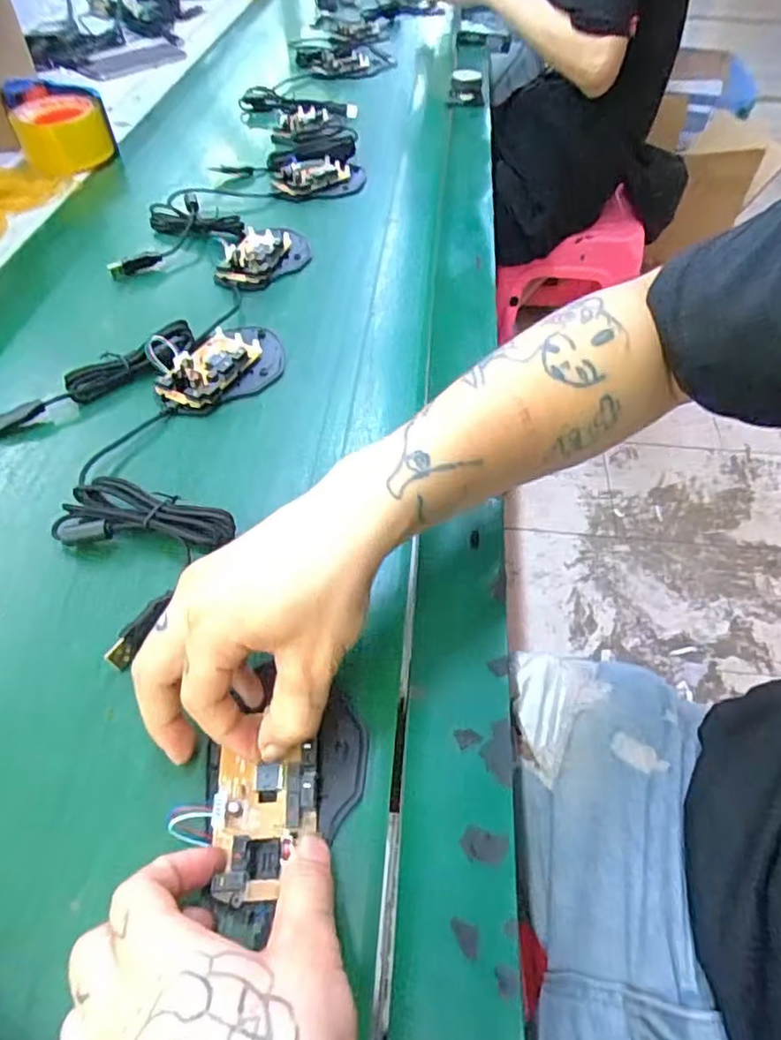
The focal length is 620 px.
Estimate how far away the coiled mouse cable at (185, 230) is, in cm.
60.3
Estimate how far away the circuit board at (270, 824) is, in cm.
26.8
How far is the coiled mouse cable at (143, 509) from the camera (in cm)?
37.8
